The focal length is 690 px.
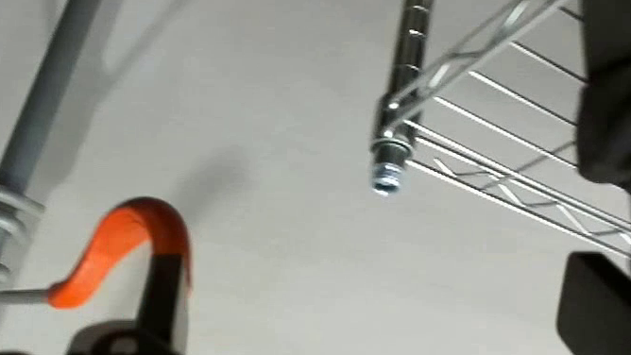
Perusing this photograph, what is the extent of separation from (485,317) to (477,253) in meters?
0.08

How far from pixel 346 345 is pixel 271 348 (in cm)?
8.5

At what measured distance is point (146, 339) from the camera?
114 millimetres

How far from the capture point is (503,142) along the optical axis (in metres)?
0.90

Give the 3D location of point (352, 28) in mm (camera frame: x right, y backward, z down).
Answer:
(44, -882, -184)

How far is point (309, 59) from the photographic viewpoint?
2.777ft

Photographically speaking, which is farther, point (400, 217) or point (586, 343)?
point (400, 217)

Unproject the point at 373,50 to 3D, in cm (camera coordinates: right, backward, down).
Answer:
(7.0, -88.3, -15.7)

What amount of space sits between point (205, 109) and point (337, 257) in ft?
0.73

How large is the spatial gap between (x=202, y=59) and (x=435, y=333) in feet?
1.35

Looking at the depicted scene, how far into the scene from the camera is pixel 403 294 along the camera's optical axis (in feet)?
2.60

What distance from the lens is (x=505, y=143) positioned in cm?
89.8

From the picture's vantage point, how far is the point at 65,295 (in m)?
0.32

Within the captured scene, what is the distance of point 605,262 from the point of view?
155 millimetres

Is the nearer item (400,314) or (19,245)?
(19,245)

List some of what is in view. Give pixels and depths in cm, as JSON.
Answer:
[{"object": "orange-coated hook", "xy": [141, 224], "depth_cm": 28.1}]

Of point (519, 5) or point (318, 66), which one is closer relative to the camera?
point (519, 5)

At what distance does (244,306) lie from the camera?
71.6 cm
